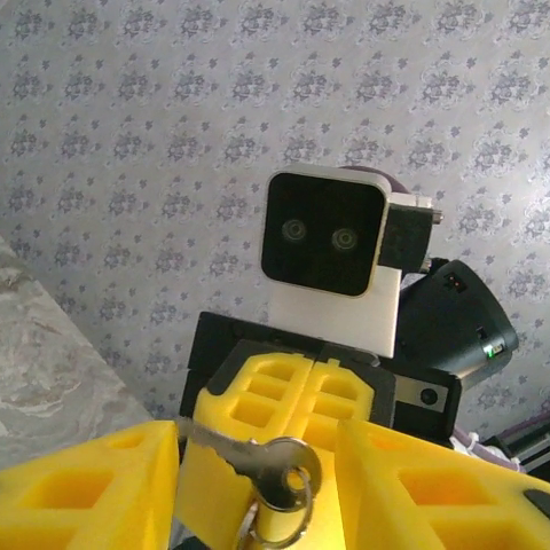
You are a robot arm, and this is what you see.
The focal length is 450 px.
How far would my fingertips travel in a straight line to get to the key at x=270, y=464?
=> From the fingertips, the distance to the key at x=270, y=464 comes to 0.6 centimetres.
